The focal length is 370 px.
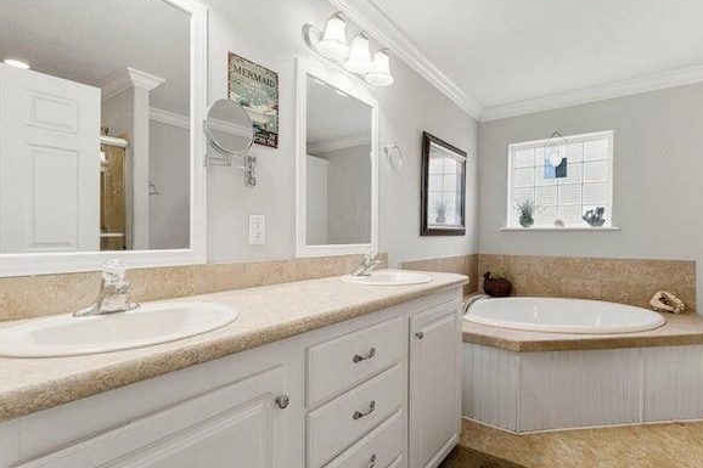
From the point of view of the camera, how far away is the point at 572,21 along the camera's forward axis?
2188mm

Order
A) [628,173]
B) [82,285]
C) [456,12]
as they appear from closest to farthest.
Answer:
[82,285] < [456,12] < [628,173]

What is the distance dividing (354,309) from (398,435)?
63 cm

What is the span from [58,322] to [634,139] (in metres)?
3.85

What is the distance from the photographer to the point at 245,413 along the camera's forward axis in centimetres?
81

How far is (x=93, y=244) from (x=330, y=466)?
0.93 m

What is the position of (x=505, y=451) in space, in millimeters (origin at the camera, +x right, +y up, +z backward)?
(801, -1133, -1907)

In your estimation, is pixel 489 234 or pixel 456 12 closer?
pixel 456 12

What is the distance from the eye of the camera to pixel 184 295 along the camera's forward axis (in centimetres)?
125

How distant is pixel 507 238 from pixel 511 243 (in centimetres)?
6

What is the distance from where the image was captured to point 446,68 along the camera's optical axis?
9.30ft

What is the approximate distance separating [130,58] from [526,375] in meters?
2.35

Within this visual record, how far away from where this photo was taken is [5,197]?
0.91 metres

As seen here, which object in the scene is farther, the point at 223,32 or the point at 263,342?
the point at 223,32

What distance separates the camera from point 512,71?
2874 millimetres

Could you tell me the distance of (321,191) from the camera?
73.5 inches

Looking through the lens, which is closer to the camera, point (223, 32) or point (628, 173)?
point (223, 32)

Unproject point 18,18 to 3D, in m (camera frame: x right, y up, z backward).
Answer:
(-0.85, 0.55, -0.95)

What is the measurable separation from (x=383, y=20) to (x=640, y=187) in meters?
2.49

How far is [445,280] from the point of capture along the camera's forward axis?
68.9 inches

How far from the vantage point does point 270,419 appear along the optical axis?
2.84ft

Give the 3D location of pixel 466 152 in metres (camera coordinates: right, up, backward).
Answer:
(1.08, 0.76, -3.51)

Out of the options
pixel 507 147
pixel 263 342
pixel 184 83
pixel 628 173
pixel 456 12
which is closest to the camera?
pixel 263 342
